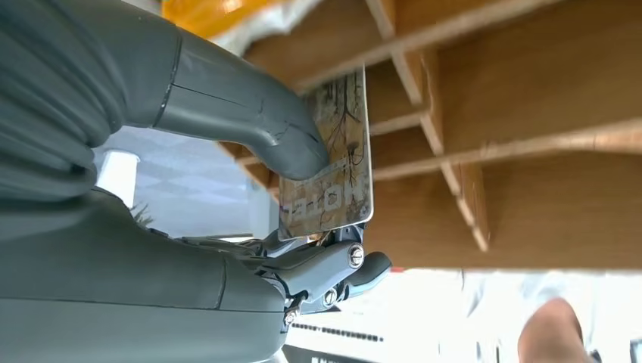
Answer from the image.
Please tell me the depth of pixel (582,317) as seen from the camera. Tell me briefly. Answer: Somewhere near 59.6 centimeters.
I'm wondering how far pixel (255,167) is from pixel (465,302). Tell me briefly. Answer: Best guess: 61.4 centimeters.
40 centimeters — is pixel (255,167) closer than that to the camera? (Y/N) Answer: Y
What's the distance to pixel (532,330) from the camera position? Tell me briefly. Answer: 59.8 centimeters.
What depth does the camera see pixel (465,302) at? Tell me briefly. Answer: Roughly 64.9 centimeters.
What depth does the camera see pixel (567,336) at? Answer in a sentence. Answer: The camera is 57.5 centimeters from pixel (567,336).
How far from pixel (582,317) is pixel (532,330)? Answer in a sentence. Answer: It's about 9.1 centimeters.
